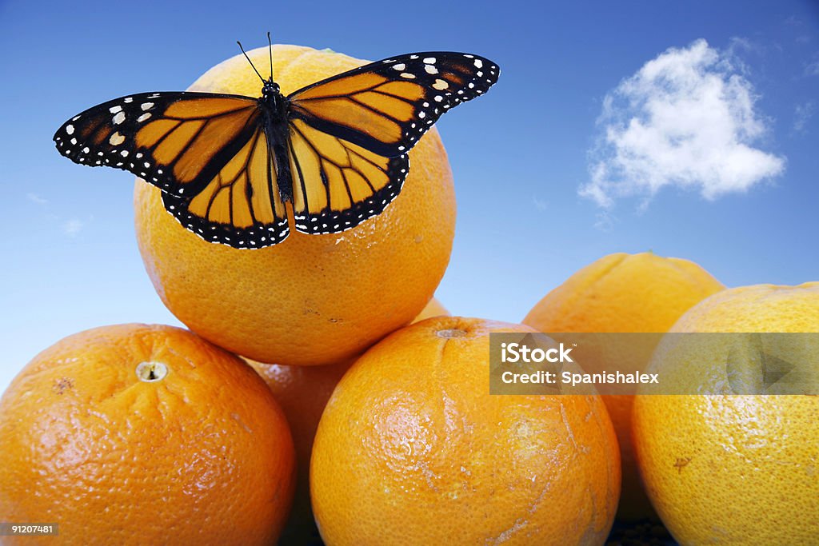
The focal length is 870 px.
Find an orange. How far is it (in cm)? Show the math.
Position in the image: (304, 266)
Opposite edges: (151, 280), (453, 219)
Apparent size = sqrt((453 - 151)**2 + (280 - 219)**2) = 308 px
Physical size ~ 7.6 cm
Distance = focal length * physical size / apparent size = 870 * 7.6 / 308 = 21.5 cm
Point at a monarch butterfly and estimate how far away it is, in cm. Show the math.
Position in the image: (280, 144)
Opposite edges: (67, 157), (497, 78)
Apparent size = sqrt((497 - 67)**2 + (157 - 78)**2) = 437 px
Physical size ~ 9.6 cm
Distance = focal length * physical size / apparent size = 870 * 9.6 / 437 = 19.1 cm
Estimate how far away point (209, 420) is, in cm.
20.9
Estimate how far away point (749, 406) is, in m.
0.198
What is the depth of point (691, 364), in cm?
21.2
